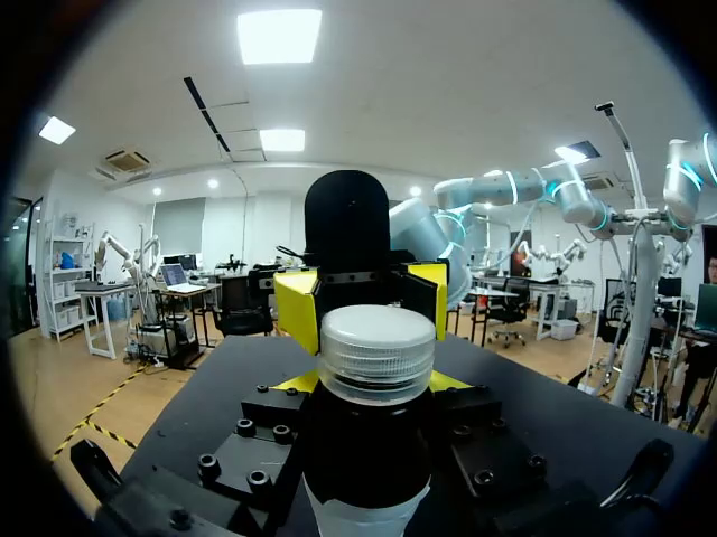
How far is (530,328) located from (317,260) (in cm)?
427.1

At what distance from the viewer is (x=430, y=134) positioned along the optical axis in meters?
2.132

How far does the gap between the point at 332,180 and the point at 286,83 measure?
1.854m

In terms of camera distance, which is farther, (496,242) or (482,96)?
(496,242)

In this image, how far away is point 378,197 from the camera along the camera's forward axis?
195mm

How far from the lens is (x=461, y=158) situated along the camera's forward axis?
8.535ft

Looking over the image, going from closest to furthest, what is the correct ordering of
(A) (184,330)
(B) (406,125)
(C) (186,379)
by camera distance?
(C) (186,379) → (A) (184,330) → (B) (406,125)

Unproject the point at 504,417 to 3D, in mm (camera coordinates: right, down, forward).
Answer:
(204, 209, 262)

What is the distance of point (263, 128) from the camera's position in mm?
1846

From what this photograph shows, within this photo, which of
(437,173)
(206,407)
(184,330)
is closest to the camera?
(206,407)

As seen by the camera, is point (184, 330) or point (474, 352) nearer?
point (474, 352)

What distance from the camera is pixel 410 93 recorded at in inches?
58.34

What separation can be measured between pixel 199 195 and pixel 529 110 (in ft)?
14.932

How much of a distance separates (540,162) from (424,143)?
167.7 centimetres

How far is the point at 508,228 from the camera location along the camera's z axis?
15.700 feet

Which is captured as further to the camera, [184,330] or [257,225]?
[257,225]

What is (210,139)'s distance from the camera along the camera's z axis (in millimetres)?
1792

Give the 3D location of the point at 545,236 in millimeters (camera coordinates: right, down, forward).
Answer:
(4039, -911, 4222)

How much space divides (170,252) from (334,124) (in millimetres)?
3405

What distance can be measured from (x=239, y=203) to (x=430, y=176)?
10.190 feet

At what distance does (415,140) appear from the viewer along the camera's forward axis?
2281 mm

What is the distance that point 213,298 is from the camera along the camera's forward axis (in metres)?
2.949

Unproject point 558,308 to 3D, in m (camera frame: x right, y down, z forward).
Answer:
(3.291, 0.542, 3.074)
